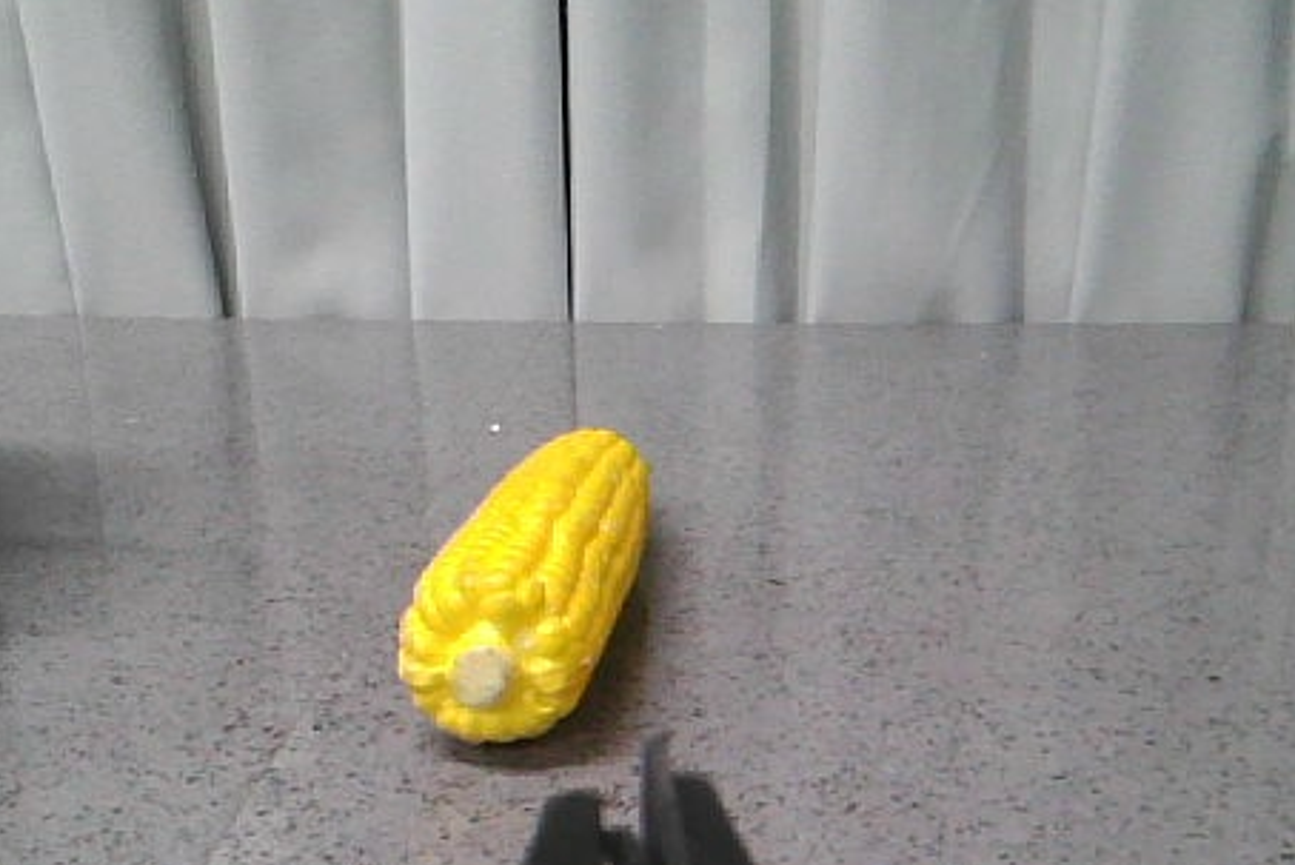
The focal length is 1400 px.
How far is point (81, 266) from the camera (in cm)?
79.1
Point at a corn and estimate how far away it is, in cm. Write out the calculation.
Pixel: (517, 600)
Opposite edges: (445, 543), (614, 620)
Size in pixels = sqrt((614 - 445)**2 + (620 - 543)**2) = 186 px
Physical size ~ 4.6 cm
Distance from the camera = focal length * physical size / size in pixels = 1400 * 4.6 / 186 = 34.6 cm
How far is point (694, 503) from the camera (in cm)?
50.4
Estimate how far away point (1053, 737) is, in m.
0.345
